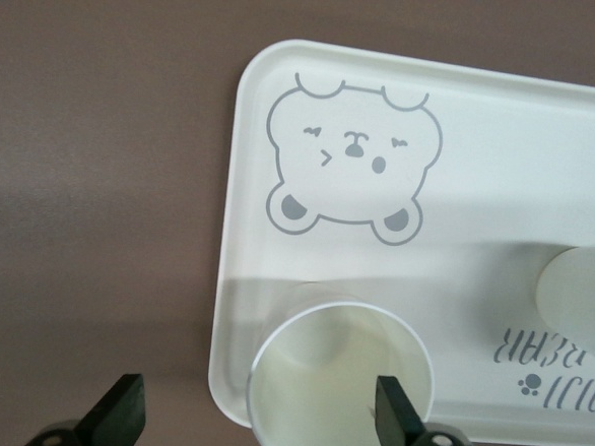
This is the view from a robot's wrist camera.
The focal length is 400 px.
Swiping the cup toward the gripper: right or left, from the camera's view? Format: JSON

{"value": "left"}

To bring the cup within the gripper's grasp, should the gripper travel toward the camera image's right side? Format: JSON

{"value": "yes"}

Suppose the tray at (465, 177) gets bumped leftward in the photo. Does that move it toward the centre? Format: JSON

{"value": "yes"}

